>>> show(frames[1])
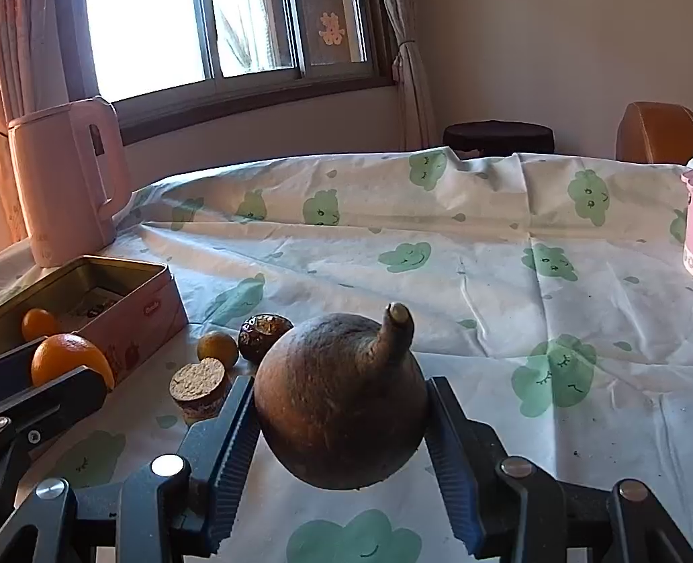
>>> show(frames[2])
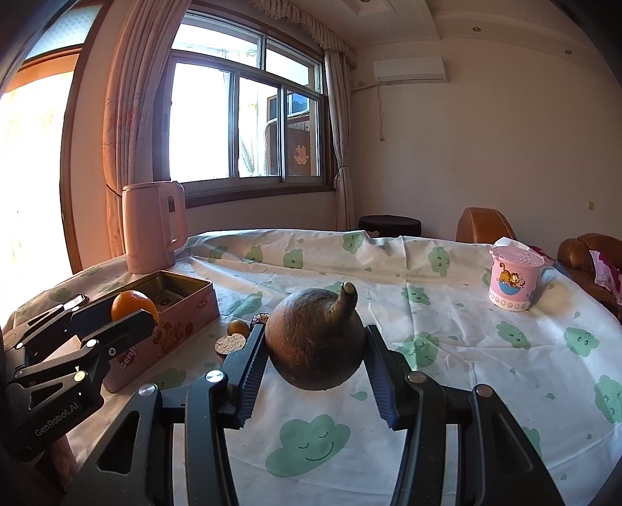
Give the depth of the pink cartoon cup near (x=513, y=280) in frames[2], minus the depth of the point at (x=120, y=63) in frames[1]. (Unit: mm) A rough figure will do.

-866

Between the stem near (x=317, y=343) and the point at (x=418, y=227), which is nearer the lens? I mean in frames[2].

stem near (x=317, y=343)

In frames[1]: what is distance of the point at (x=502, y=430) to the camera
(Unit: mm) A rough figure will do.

177

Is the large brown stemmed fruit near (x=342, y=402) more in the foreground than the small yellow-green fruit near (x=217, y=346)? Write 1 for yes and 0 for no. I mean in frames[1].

1

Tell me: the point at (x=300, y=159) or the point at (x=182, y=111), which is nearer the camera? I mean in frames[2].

point at (x=182, y=111)

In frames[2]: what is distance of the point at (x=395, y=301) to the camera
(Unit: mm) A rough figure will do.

331

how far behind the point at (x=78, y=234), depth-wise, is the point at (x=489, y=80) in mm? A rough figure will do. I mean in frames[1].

1702

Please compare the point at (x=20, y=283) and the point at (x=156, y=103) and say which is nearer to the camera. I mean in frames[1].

point at (x=20, y=283)

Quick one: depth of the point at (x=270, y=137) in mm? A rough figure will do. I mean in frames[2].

1760

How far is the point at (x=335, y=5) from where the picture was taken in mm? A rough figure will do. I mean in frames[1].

1937

